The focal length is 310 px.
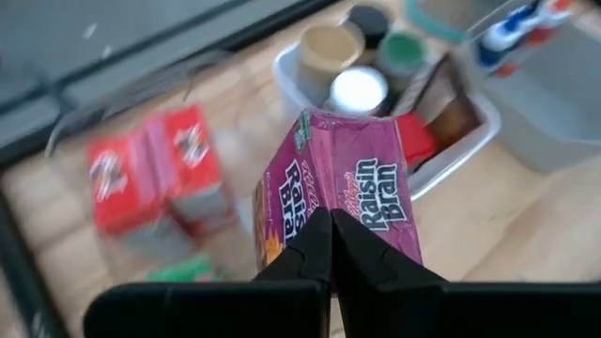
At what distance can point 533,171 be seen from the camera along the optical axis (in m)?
0.37

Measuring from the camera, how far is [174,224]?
0.721ft

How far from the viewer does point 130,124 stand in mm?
355

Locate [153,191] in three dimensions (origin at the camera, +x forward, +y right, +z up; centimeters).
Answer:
(19.9, -9.8, -1.3)

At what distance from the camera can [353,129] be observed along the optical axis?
5.37 inches

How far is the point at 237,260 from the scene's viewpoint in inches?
12.02

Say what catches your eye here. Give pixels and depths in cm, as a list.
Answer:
- box [347, 188]: 12.5 cm

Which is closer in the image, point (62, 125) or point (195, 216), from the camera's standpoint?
point (195, 216)

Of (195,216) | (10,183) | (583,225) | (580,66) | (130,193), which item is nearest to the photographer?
(130,193)

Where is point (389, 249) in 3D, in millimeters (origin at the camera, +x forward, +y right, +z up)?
(73, 21, -19)

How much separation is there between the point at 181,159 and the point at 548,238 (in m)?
0.39

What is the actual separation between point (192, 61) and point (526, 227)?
0.45 meters

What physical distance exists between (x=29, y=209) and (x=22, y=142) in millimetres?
73

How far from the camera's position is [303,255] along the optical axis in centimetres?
7.0

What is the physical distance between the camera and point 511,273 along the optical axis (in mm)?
321

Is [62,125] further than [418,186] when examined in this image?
Yes

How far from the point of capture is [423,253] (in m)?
0.32

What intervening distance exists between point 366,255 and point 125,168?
18.9 cm
